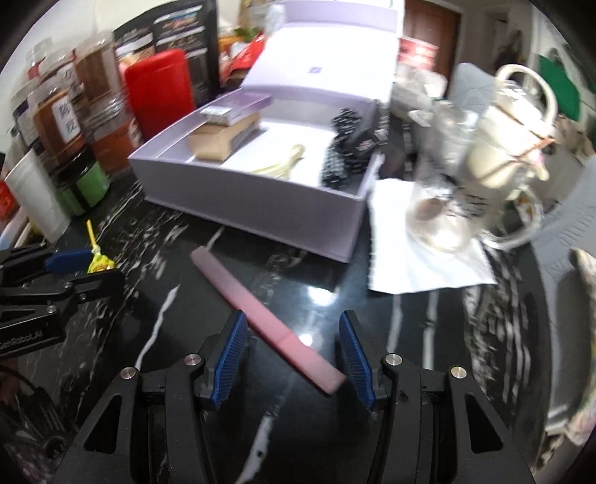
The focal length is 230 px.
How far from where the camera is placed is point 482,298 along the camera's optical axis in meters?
0.142

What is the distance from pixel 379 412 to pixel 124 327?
7.28 inches

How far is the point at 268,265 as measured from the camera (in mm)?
165

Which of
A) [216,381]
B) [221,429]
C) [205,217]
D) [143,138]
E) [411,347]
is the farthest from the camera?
[143,138]

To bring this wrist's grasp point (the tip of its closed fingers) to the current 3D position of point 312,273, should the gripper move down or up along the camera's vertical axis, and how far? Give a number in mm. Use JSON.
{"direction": "up", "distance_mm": 23}

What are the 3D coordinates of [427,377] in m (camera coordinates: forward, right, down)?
(0.069, 0.053, 0.049)

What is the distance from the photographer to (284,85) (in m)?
0.265

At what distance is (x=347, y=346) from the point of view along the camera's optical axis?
10.4 cm

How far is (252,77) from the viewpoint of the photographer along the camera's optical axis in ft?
0.913

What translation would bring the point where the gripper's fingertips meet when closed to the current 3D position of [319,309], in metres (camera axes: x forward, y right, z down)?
(0.015, 0.016, -0.001)

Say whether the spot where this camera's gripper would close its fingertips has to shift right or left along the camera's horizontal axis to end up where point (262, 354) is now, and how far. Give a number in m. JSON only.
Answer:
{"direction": "left", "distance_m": 0.020}

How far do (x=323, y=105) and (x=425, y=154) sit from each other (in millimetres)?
198

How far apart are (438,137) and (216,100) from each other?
278mm

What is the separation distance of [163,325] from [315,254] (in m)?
0.122

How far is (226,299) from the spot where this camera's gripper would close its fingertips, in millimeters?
51

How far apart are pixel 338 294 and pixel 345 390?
0.208ft

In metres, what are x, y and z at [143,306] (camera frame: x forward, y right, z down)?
(0.144, -0.113, 0.040)

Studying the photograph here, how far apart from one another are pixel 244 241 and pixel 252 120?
188mm

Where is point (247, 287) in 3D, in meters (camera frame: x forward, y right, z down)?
(0.154, -0.031, 0.023)

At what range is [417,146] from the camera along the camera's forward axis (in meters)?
0.249

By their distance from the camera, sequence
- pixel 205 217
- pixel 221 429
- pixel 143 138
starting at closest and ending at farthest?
pixel 221 429 → pixel 205 217 → pixel 143 138

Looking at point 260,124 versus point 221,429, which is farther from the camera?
point 260,124

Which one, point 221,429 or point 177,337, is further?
point 177,337

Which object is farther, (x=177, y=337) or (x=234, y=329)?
(x=177, y=337)

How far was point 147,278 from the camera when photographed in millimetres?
158

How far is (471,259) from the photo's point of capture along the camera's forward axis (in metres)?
0.162

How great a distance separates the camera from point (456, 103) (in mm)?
494
